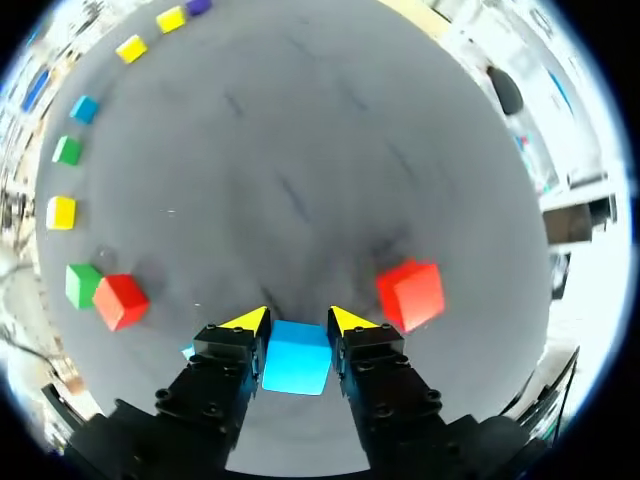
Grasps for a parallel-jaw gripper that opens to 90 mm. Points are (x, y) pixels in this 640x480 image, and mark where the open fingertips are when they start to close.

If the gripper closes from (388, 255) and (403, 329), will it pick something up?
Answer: Yes

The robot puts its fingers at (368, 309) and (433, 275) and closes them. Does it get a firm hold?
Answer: Yes

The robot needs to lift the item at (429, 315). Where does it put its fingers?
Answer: [[394, 246], [410, 330]]

